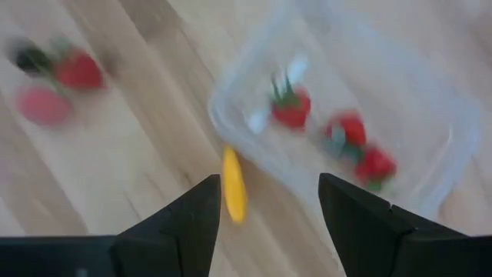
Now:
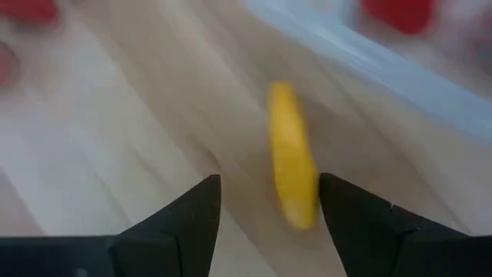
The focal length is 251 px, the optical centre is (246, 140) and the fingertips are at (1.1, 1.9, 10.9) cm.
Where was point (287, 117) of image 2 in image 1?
[233, 166]
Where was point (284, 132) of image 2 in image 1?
[231, 174]
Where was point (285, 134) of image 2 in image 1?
[232, 175]
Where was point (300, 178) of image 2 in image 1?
[238, 195]
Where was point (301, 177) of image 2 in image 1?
[239, 195]
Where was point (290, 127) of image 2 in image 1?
[234, 171]
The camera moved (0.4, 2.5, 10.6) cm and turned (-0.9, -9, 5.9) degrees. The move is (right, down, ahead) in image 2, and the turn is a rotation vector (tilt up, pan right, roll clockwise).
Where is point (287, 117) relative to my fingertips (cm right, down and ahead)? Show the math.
Same point in image 1: (233, 166)
Lens distortion: small
Without the rotation = (233, 166) rotated by (0.9, 9, -5.9) degrees = (275, 161)
Disparity in y = 161 − 117 = 44 px
Pixels from centre = 161 − 140 = 21 px
Depth = (focal length × move down − pixels from centre × move ahead) ÷ disparity = (251 × 2.5 − 21 × 10.6) ÷ 44 = (627.5 − 222.6) ÷ 44 = 404.9 ÷ 44 = 9.2 cm
Right of the camera = (x − centre x) × depth ÷ focal length = (287 − 246) × 9.2 ÷ 251 = 1.5 cm
Down from the camera = (y − centre y) × depth ÷ focal length = (117 − 140) × 9.2 ÷ 251 = -0.8 cm
Offset = (right, down, depth) − fingertips = (1.5, -0.8, 9.2) − (1.1, 1.9, 10.9) = (0.4, -2.7, -1.7) cm
Would the fingertips close on that exact spot? no
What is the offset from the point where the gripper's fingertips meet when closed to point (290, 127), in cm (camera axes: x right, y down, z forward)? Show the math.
Same point in image 1: (234, 171)
Lens distortion: small
Without the rotation = (234, 171) rotated by (0.9, 9, -5.9) degrees = (277, 166)
Disparity in y = 166 − 127 = 39 px
Pixels from centre = 166 − 140 = 26 px
Depth = (focal length × move down − pixels from centre × move ahead) ÷ disparity = (251 × 2.5 − 26 × 10.6) ÷ 39 = (627.5 − 275.6) ÷ 39 = 351.9 ÷ 39 = 9.0 cm
Right of the camera = (x − centre x) × depth ÷ focal length = (290 − 246) × 9.0 ÷ 251 = 1.6 cm
Down from the camera = (y − centre y) × depth ÷ focal length = (127 − 140) × 9.0 ÷ 251 = -0.5 cm
Offset = (right, down, depth) − fingertips = (1.6, -0.5, 9.0) − (1.1, 1.9, 10.9) = (0.5, -2.4, -1.9) cm
Would the fingertips close on that exact spot? no
